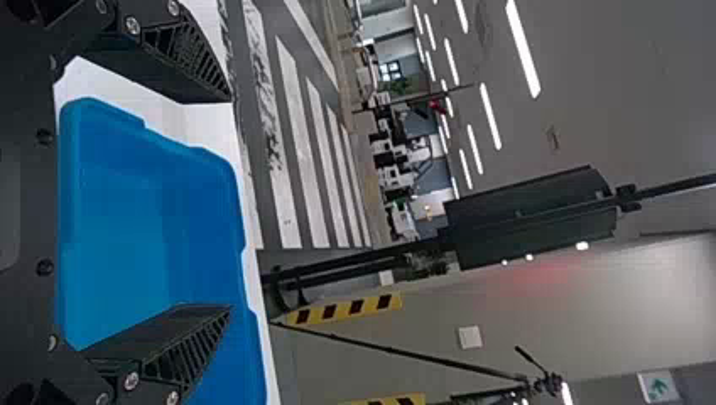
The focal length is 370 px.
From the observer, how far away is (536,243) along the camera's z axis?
5.503 feet

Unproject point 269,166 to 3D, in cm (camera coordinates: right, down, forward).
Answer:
(-72.2, -26.5, 280.9)

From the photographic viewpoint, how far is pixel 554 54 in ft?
12.35

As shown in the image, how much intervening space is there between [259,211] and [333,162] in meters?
2.59

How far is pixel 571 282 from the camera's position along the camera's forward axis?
220.8 cm

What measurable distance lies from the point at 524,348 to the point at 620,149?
187.7 centimetres

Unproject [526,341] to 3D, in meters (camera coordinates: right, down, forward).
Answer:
(0.985, 0.857, 2.213)

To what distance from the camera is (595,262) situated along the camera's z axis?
2.20 m

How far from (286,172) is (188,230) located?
2.70 meters

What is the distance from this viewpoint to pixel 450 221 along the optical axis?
67.19 inches

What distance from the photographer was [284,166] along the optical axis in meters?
3.13

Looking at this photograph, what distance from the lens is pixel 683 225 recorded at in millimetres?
2412

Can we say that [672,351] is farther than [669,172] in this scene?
No

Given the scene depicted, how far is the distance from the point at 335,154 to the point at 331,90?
4.892 feet

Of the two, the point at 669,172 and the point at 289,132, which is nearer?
the point at 669,172

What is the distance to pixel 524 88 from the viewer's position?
4.82m

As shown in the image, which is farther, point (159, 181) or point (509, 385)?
point (509, 385)

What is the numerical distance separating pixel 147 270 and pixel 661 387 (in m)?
3.78

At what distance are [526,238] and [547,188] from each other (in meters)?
0.26

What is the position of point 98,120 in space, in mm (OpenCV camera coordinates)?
(-226, -69, 310)

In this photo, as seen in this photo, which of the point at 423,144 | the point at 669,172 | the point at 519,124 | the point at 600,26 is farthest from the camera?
the point at 423,144

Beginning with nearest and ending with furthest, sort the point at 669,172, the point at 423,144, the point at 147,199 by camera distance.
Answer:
the point at 147,199
the point at 669,172
the point at 423,144

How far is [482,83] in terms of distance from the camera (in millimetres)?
6413
